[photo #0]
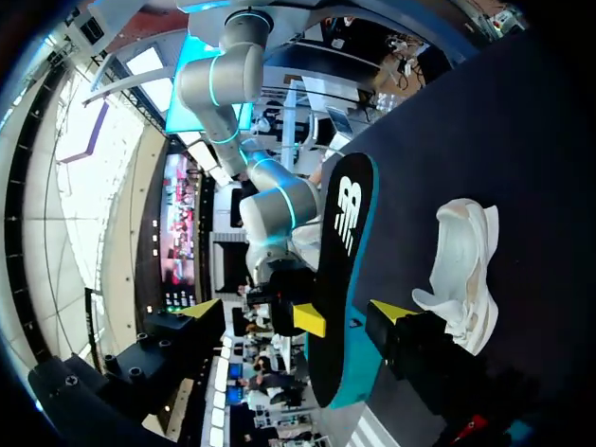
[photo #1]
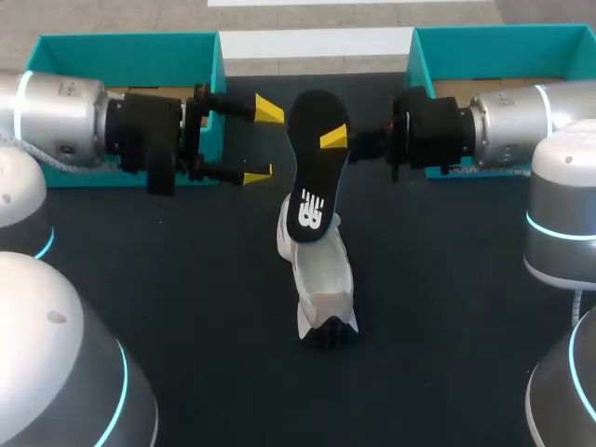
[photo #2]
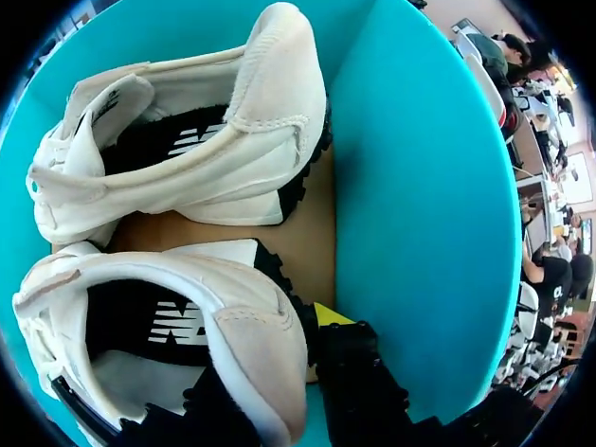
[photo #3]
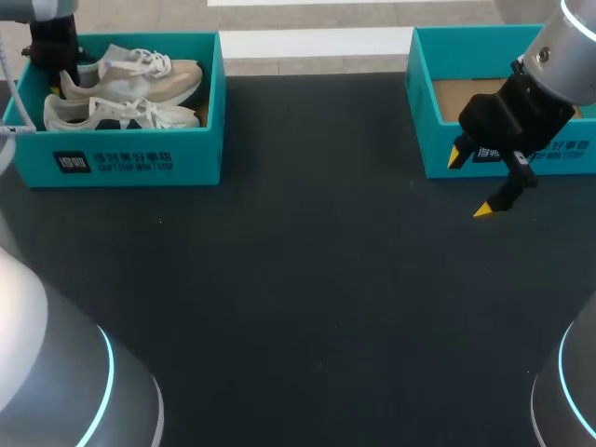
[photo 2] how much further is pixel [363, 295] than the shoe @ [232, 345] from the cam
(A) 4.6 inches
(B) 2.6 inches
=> (B)
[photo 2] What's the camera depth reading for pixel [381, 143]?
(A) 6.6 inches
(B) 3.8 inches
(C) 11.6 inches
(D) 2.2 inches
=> (B)
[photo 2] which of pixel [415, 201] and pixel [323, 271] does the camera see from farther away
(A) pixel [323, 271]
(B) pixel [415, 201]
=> (A)
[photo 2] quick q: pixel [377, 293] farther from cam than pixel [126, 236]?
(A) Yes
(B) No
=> (B)
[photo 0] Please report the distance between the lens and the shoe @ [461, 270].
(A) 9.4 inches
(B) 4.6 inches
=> (A)
